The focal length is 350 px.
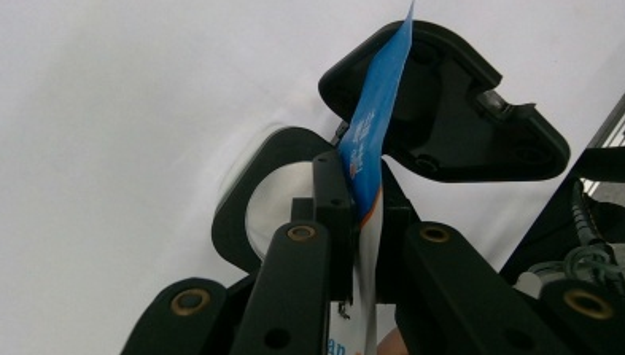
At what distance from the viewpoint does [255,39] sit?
0.225m

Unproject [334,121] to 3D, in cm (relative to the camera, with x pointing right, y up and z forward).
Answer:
(1.6, 4.0, 24.6)

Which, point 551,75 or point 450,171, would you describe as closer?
point 450,171

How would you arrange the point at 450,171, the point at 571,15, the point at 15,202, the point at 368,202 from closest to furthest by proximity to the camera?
the point at 368,202 → the point at 450,171 → the point at 15,202 → the point at 571,15

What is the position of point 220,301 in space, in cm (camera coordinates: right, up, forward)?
(-1.6, -2.2, 6.0)

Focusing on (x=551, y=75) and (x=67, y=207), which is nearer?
(x=67, y=207)

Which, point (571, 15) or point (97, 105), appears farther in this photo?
point (571, 15)

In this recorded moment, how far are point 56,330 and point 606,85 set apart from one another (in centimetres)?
46.2

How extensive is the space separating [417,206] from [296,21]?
16.2 centimetres

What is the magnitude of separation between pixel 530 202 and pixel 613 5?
17.2 cm

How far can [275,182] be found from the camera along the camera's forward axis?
165mm

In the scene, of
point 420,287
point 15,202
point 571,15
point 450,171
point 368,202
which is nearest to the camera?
point 420,287

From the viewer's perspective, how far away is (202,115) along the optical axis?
226mm

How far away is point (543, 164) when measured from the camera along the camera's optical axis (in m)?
0.107

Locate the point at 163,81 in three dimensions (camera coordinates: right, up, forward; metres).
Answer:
(-0.095, 0.061, 0.218)

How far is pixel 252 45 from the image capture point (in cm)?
22.5

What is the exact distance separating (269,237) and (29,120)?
16.7cm

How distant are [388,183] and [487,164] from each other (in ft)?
0.166

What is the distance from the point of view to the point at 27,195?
0.212m

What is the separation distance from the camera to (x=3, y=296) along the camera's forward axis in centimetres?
21.9

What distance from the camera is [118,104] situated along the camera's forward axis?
21.5cm

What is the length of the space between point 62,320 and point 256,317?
0.248 meters

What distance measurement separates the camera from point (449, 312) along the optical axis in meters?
0.056
